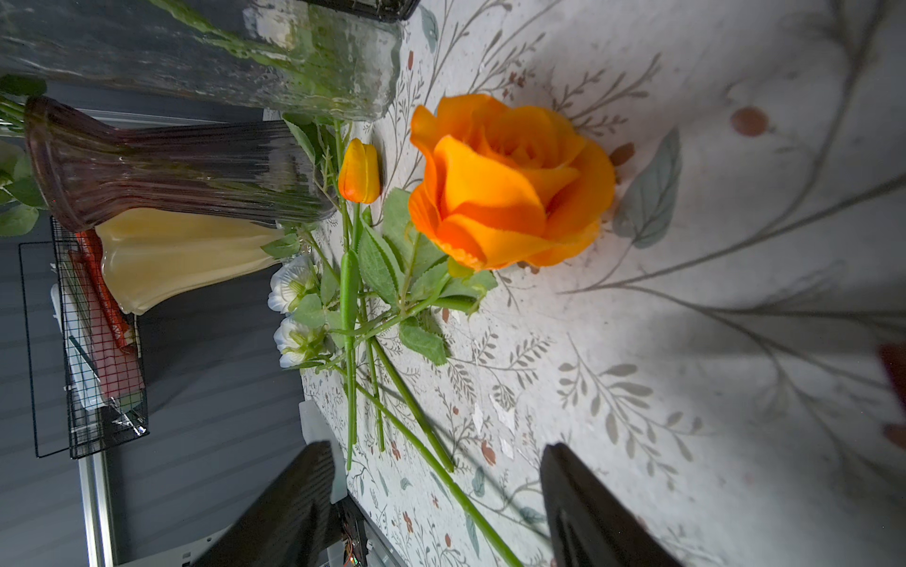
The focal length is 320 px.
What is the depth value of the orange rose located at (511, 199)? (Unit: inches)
about 3.7 inches
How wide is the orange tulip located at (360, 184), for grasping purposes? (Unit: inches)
about 1.1 inches
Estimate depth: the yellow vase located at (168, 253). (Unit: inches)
about 15.6 inches
